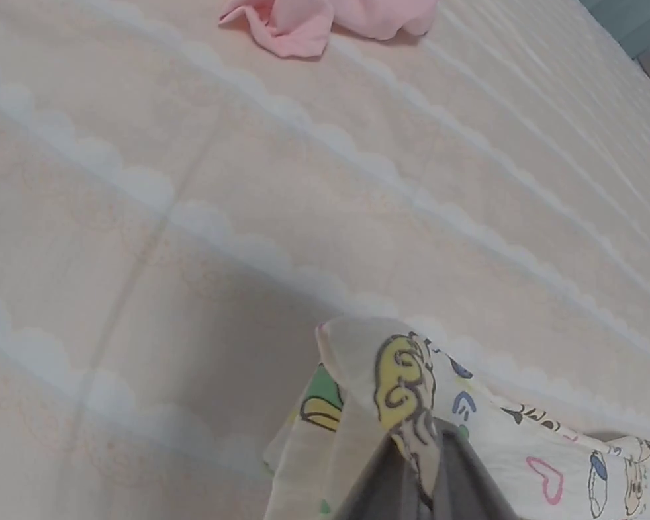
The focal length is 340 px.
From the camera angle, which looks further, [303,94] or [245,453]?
[303,94]

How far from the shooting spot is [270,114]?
17.5 cm

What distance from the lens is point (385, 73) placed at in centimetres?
21.5

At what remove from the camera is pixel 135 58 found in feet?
0.516

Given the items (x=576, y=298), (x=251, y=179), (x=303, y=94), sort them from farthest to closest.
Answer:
1. (x=576, y=298)
2. (x=303, y=94)
3. (x=251, y=179)

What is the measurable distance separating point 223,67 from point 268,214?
0.089m

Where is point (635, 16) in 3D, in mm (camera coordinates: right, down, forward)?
(1116, -964, 765)

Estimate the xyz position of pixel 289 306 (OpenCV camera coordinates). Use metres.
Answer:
(-0.015, 0.020, 0.149)

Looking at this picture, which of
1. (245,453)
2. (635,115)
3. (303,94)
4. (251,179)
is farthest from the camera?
(635,115)

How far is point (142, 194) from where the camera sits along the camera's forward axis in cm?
14.3

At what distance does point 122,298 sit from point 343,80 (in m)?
0.167

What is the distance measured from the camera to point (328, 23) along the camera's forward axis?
184mm

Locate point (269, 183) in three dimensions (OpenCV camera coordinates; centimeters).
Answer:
(-2.7, -3.6, 16.4)

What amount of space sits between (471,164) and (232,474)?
0.222 meters

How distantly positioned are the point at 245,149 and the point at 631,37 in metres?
1.634

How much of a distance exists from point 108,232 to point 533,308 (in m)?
0.230

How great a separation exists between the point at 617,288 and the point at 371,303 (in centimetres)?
25.6

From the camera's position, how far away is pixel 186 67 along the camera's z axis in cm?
16.6

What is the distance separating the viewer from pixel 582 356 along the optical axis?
0.195 m

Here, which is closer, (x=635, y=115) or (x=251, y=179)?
(x=251, y=179)

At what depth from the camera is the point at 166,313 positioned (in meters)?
0.133

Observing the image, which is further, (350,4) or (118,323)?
(350,4)

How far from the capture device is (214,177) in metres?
0.155
